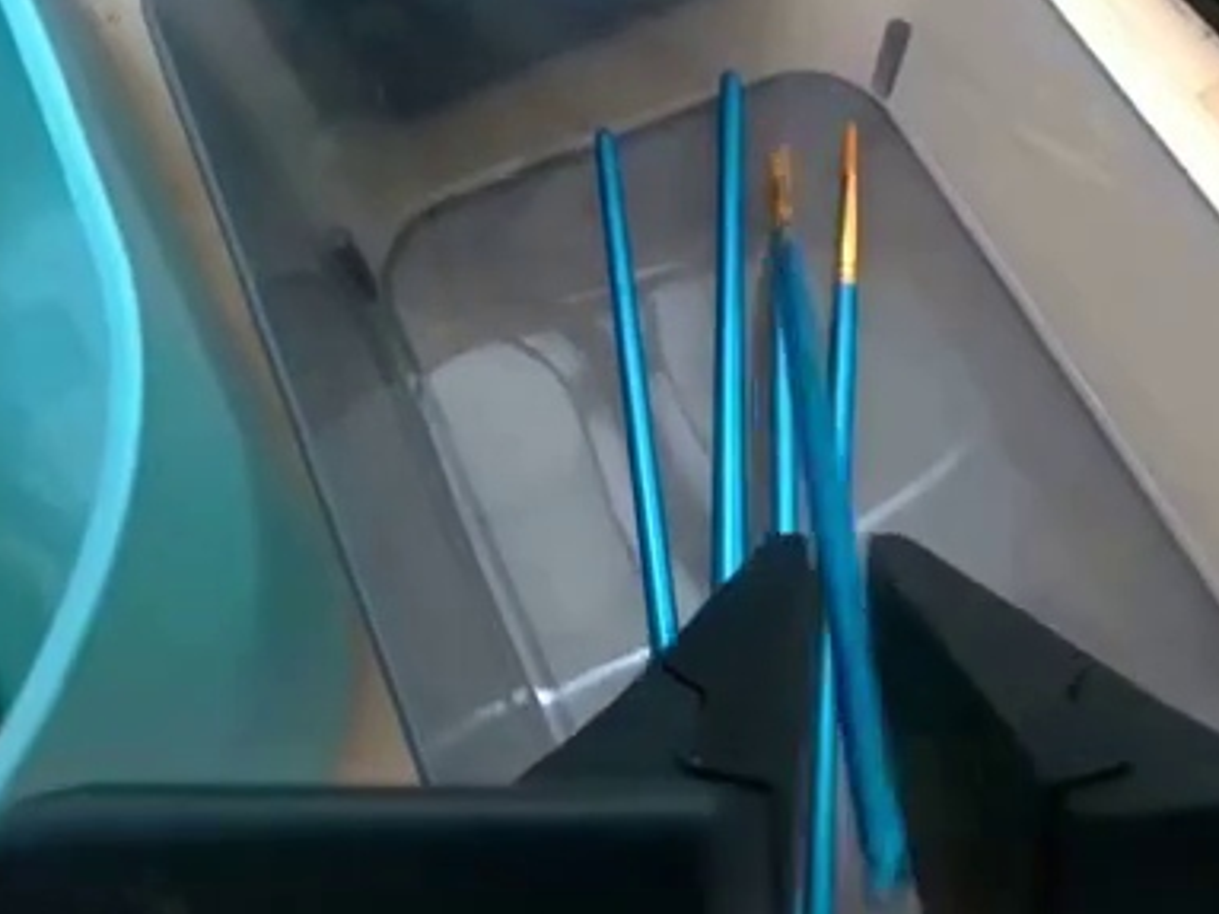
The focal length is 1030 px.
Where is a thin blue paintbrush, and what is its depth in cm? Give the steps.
Location: (825, 501)
Edges: (770, 168), (890, 891)
Size in pixels = √((890 − 770)² + (891 − 168)²) = 733 px
Actual size ≈ 14.7 cm
Distance from the camera = focal length × actual size ÷ size in pixels = 1030 × 14.7 ÷ 733 = 20.7 cm
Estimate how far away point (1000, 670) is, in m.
0.073
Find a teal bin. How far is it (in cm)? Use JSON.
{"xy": [33, 355], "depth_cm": 20.7}
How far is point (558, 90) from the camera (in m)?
0.226
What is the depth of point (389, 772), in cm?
17.9
